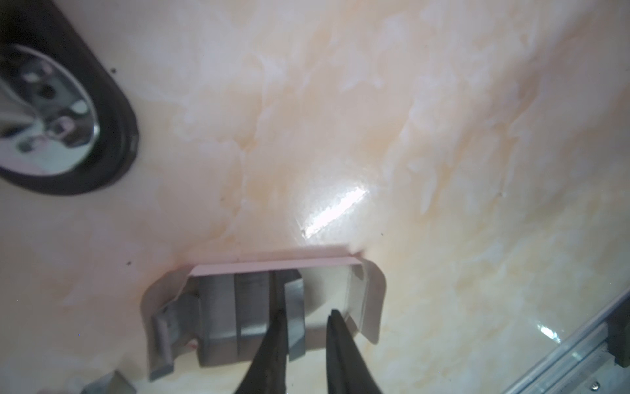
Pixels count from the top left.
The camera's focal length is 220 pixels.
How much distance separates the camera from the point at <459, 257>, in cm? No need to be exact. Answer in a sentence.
The z-distance from the camera to the point at <459, 257> is 12 centimetres.
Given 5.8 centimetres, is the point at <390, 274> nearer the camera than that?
No
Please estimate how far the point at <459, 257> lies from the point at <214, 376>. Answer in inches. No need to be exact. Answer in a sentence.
A string stretched from the point at <459, 257> to the point at <214, 376> would measure 5 inches.
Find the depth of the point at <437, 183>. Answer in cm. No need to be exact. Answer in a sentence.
The point at <437, 183> is at a depth of 11 centimetres.
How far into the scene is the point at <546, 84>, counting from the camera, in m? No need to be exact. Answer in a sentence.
The distance between the lens and the point at <546, 84> is 0.11 metres.
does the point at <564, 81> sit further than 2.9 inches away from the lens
Yes
